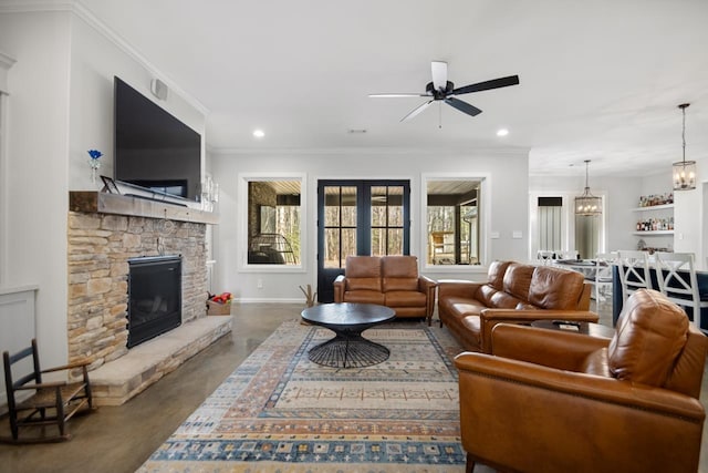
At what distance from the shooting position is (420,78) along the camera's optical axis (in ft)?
10.6

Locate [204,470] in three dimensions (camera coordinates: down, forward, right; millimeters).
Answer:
(1155, 1626, -742)

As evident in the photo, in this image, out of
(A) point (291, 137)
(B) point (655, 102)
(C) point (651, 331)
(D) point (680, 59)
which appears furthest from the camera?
(A) point (291, 137)

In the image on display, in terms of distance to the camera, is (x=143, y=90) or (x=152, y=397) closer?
(x=152, y=397)

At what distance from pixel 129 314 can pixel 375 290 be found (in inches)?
113

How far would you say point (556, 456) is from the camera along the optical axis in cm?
132

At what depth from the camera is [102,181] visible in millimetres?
2584

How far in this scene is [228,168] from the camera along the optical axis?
5.80 metres

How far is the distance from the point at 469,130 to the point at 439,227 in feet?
6.29

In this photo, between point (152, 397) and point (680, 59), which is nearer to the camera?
point (152, 397)

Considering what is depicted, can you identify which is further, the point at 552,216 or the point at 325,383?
the point at 552,216

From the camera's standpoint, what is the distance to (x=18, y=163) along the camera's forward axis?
7.54 feet

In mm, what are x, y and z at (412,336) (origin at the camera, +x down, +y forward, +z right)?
(1167, 3852, 681)

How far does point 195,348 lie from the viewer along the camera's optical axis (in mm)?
3244

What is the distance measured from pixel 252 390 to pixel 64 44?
9.24 feet

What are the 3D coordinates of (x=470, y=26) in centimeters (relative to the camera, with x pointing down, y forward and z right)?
(-158, 246, 87)

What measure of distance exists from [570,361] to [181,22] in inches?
136

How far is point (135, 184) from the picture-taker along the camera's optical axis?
2842 mm

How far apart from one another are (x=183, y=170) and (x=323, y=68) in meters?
1.85

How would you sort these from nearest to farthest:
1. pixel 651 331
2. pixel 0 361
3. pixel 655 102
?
pixel 651 331
pixel 0 361
pixel 655 102

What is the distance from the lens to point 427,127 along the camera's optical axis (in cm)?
474

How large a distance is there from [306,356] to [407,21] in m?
2.98

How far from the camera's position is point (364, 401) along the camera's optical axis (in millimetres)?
2309
